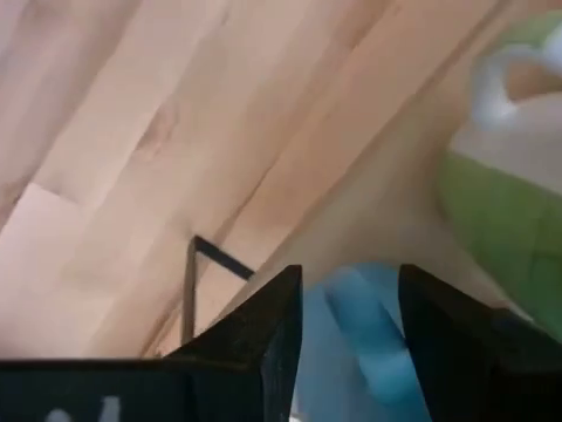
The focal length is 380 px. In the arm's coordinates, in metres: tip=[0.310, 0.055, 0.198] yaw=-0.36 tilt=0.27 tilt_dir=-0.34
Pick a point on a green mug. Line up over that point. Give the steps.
Green mug: at (556, 223)
Going straight down, the gripper lands at: (262, 148)
Gap right in the image ≈ 0.051 m
Gap up in the image ≈ 0.017 m, ignoring height (the point only appears below the landing spot because of the viewpoint)
Image right, in the arm's axes = (cos(yaw), sin(yaw)) = (cos(-0.36), sin(-0.36)) = (0.936, -0.352)
Image up, in the arm's axes = (-sin(yaw), cos(yaw)) = (0.352, 0.936)
Move = gap right · image right + gap up · image up = 0.051 · (0.936, -0.352) + 0.017 · (0.352, 0.936) = (0.054, -0.002) m
Goal = tip + move = (0.310, 0.055) + (0.054, -0.002) = (0.364, 0.053) m
Length of the move = √(0.054² + (-0.002)²) = 0.054 m
Lined up before moving (within 0.02 m)? 0.054 ≥ 0.02, so no
